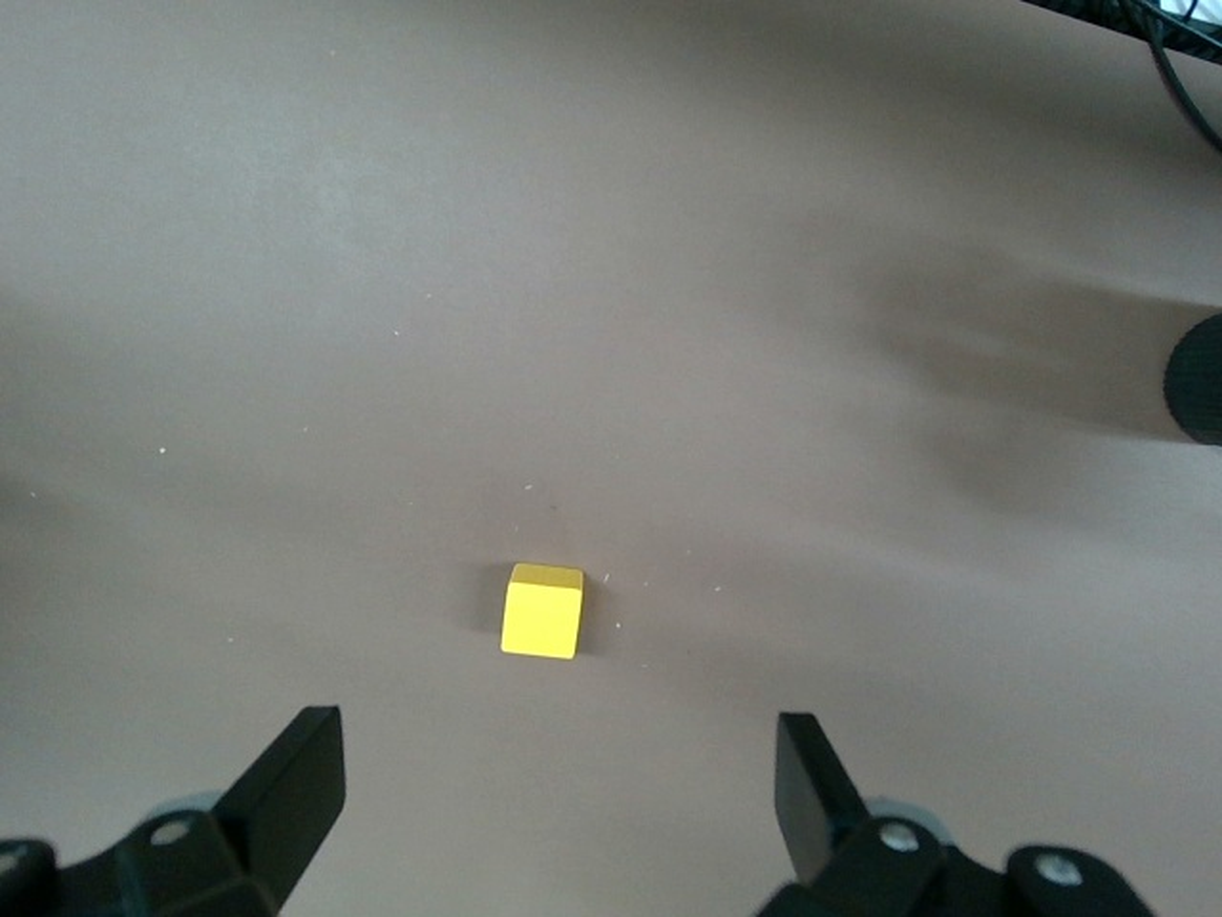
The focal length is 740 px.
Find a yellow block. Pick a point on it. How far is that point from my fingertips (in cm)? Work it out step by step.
Where the fingertips would meet: at (567, 730), depth ≈ 16.4 cm
Yellow block: at (543, 612), depth ≈ 49.5 cm
Forward = object depth - fingertip depth = 49.5 - 16.4 = 33.1 cm
Right of the fingertips ≈ -3.8 cm
Down from the fingertips ≈ 4.1 cm
Straight-line distance = √(forward² + right² + down²) = √(33.1² + (-3.8)² + 4.1²) = 33.6 cm
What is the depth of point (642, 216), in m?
0.507
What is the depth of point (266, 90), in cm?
49.7
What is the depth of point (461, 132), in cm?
50.0
